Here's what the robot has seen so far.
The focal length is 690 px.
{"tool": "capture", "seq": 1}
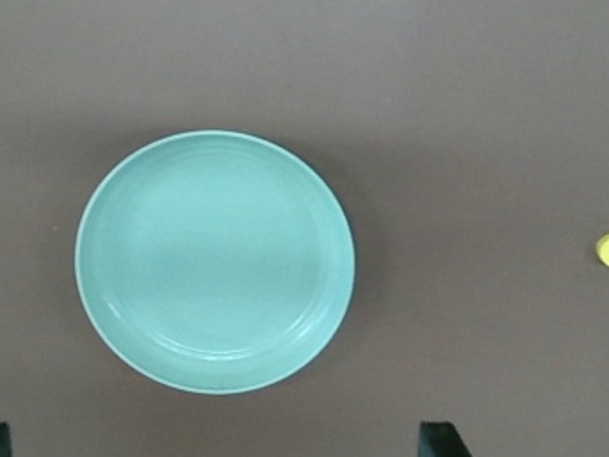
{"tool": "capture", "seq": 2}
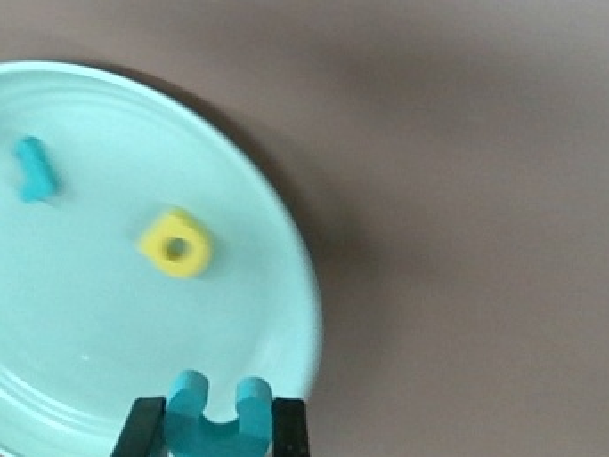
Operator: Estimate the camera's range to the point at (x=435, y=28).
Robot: 23.6 centimeters.
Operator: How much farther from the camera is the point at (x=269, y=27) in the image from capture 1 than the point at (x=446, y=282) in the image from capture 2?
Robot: 19.0 centimeters.
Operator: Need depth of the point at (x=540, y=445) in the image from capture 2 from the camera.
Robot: 30.3 centimeters.
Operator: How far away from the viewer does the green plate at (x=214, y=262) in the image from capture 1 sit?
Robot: 51.1 centimeters.
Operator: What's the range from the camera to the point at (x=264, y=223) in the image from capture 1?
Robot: 50.3 centimeters.
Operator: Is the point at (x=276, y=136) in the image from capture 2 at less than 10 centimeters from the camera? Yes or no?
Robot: No.
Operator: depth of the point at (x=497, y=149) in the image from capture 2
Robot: 25.1 centimeters.
